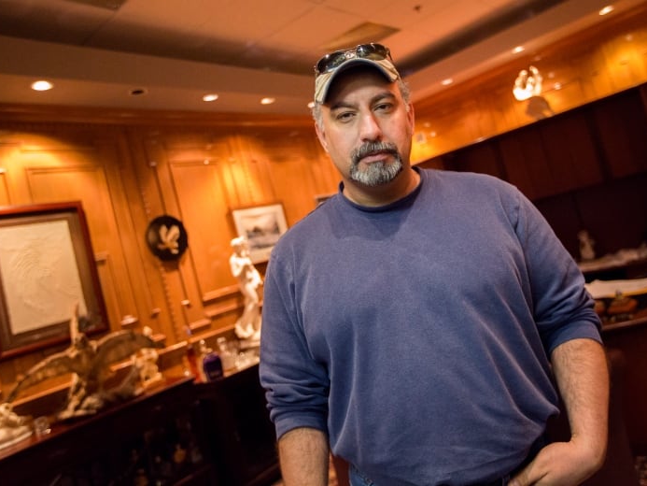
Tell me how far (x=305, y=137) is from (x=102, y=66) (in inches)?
99.8

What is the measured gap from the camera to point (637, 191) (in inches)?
177

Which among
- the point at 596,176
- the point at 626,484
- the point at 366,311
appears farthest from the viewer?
the point at 596,176

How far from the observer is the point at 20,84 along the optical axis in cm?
291

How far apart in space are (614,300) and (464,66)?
10.3ft

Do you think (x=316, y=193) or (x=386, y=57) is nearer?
(x=386, y=57)

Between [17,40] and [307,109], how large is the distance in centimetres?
269

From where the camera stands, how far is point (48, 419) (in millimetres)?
2859

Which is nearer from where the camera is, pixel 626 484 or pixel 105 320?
pixel 626 484

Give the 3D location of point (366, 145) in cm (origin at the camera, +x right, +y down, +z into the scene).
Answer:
(9, -21, 108)

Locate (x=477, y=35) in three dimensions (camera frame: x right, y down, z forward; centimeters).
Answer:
(153, -205, 495)

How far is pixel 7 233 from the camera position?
118 inches

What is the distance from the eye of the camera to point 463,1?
160 inches

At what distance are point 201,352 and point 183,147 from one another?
5.58ft

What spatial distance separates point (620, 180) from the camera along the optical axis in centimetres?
458

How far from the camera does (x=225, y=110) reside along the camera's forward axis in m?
4.38

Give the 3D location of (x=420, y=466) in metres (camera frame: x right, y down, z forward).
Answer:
(0.18, 0.43, 0.95)

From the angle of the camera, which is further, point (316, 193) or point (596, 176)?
point (316, 193)

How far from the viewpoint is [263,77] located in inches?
166

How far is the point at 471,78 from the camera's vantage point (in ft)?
17.5

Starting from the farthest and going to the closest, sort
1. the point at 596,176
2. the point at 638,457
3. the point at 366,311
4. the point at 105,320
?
the point at 596,176, the point at 105,320, the point at 638,457, the point at 366,311

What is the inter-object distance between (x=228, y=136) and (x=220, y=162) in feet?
0.93

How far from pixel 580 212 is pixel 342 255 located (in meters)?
4.50
